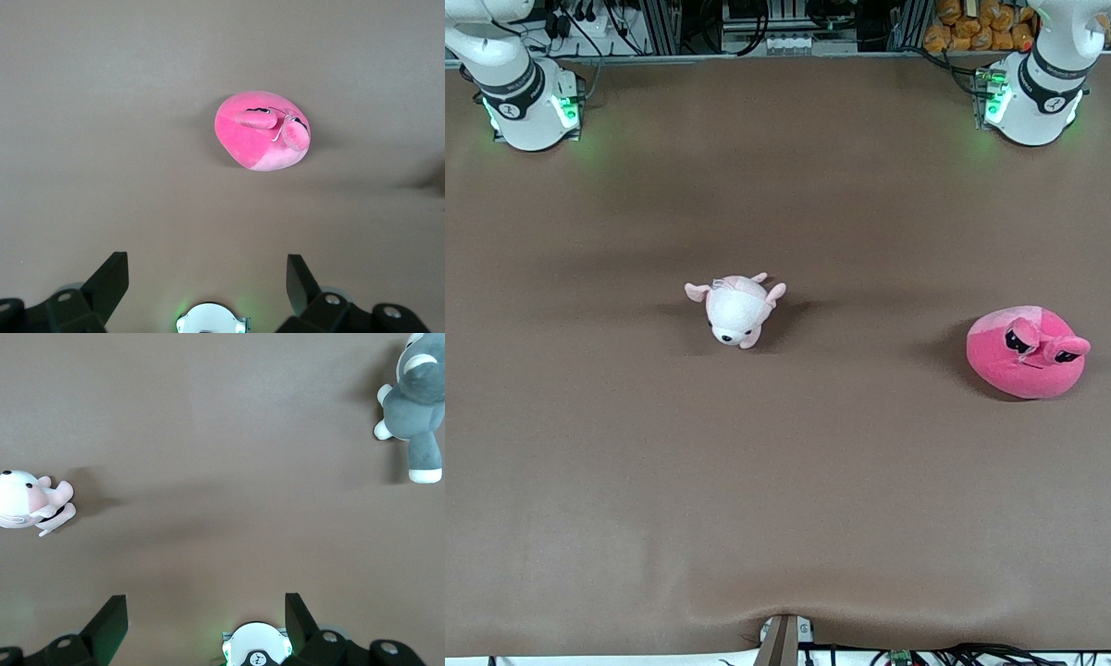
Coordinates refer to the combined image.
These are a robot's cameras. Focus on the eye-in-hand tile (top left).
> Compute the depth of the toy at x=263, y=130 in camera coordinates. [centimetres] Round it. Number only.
43
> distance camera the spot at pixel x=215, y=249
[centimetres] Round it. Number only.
66
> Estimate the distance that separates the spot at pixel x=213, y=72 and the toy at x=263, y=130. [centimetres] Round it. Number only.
21
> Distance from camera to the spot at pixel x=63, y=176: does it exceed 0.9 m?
No
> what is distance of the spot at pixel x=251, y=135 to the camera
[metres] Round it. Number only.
0.44
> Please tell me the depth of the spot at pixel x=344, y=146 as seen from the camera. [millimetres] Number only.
573
